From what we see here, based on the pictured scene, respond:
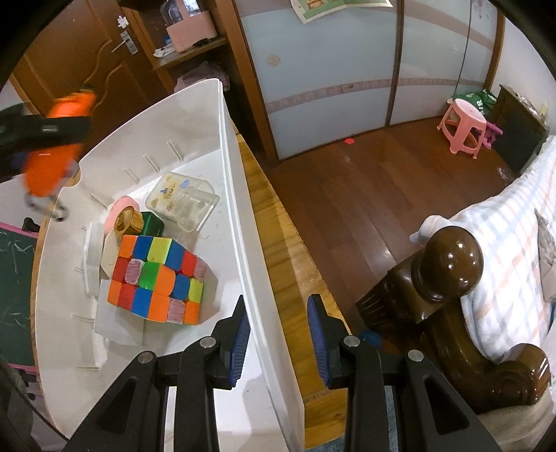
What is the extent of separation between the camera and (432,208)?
838mm

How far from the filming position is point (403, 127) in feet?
3.49

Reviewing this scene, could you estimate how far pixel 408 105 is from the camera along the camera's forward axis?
37.20 inches

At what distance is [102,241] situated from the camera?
176 mm

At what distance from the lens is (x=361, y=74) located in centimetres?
71.1

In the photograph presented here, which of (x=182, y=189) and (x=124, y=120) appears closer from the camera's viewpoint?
(x=182, y=189)

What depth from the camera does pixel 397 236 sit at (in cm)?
81.7

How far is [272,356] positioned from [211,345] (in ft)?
0.08

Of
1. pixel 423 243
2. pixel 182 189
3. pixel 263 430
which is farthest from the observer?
pixel 423 243

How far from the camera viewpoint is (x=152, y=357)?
2.43 inches

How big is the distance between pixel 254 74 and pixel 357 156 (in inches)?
26.18

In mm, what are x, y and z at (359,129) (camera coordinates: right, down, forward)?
(446, -661, 1031)

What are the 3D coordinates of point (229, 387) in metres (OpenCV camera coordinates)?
(-0.019, 0.052, 0.065)

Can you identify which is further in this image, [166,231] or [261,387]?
[166,231]

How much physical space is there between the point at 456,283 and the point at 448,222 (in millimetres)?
131

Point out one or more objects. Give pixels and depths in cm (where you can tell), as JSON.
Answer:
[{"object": "dark bedpost", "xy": [448, 264], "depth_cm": 23.3}, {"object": "gold cap", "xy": [130, 219], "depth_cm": 15.8}, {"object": "disc", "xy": [52, 156]}, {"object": "clear plastic box", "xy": [182, 202]}, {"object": "colour cube", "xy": [156, 278], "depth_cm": 11.4}]

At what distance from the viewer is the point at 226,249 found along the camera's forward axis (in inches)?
6.88

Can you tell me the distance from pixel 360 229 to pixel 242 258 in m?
0.85
